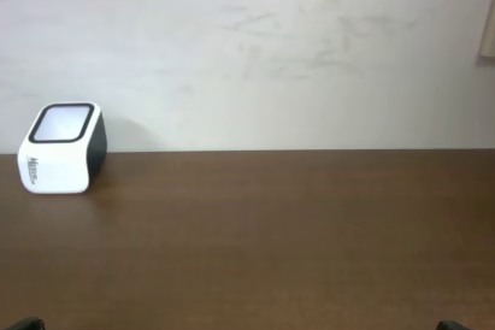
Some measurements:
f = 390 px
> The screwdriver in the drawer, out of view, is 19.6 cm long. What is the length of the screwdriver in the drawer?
19.6 cm
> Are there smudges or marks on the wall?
Yes, there are some faint grey marks on it.
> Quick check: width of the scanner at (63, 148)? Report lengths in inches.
4.5 inches
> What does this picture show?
A small white and black device with a square window on top sits on a brown wooden surface against a pale, smudged wall.
